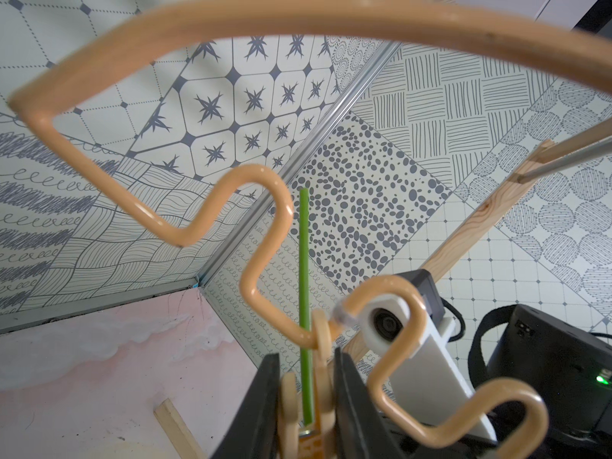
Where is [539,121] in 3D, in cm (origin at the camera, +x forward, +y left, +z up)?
(54.4, -49.8, 21.6)

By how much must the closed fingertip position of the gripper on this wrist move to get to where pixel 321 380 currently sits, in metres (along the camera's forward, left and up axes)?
(-0.012, -0.005, 0.002)

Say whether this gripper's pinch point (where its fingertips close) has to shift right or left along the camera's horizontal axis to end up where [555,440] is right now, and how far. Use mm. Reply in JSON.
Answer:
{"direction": "right", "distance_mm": 147}

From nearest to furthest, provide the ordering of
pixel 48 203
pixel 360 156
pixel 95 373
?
1. pixel 48 203
2. pixel 95 373
3. pixel 360 156

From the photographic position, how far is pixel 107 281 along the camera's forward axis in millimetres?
474

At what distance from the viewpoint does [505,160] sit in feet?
1.835

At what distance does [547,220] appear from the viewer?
533 millimetres

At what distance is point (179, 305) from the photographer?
59.3cm

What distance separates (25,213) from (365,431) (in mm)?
409

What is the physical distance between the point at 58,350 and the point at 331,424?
18.27 inches

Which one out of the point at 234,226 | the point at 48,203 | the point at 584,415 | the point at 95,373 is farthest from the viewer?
the point at 234,226

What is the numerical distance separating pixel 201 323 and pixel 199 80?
47.9cm

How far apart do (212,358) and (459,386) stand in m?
0.531

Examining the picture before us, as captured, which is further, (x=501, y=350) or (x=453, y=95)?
(x=453, y=95)

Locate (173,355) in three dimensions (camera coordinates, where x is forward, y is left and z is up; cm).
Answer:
(49.1, 24.9, -22.2)

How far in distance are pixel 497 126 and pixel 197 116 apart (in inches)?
24.29

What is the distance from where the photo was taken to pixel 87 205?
0.342 meters

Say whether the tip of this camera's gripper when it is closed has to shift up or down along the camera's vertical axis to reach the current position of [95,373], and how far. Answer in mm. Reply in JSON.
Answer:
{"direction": "down", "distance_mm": 146}

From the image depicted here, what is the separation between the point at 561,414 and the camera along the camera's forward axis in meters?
0.153

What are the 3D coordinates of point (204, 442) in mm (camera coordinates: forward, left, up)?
(417, 161, -317)

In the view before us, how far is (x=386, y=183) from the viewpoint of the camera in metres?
0.634

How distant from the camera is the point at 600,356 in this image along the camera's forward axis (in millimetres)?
145

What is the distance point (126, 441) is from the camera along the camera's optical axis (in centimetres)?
34.7

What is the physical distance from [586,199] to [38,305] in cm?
99.5

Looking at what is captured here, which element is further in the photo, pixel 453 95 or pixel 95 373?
pixel 453 95

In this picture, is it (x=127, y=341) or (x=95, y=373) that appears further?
(x=127, y=341)

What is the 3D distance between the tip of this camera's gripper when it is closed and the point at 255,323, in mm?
670
